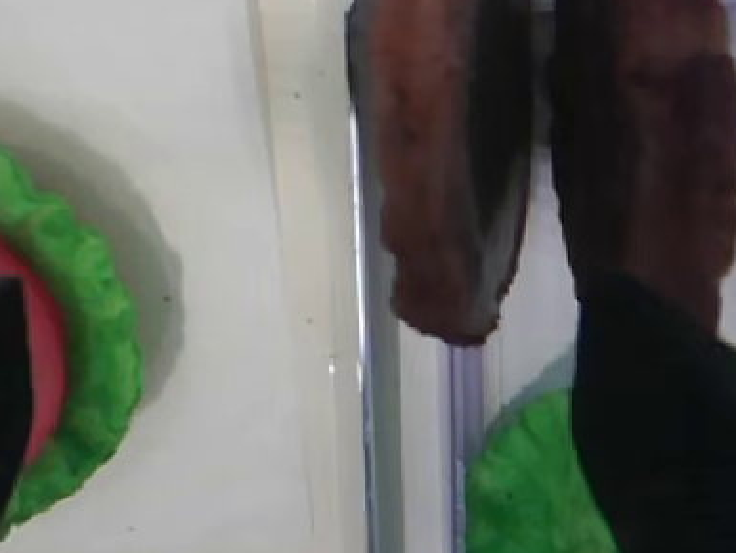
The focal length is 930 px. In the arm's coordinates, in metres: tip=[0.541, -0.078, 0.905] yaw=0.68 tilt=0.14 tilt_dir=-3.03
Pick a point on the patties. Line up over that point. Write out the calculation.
Patties: pixel (452, 119)
Spot straight below the gripper: (352, 105)
Offset right in the picture ≈ 0.020 m
Offset up in the picture ≈ 0.021 m
Picture right, in the arm's axes = (cos(yaw), sin(yaw)) = (cos(0.68), sin(0.68)) = (0.778, 0.629)
Picture up, in the arm's axes = (-sin(yaw), cos(yaw)) = (-0.629, 0.778)
Move = offset right × picture right + offset up × picture up = 0.020 × (0.778, 0.629) + 0.021 × (-0.629, 0.778) = (0.002, 0.029) m
Goal = tip + move = (0.541, -0.078) + (0.002, 0.029) = (0.543, -0.049) m
Length of the move = √(0.002² + 0.029²) = 0.029 m
Lined up to begin with (within 0.02 m)? 0.029 ≥ 0.02, so no
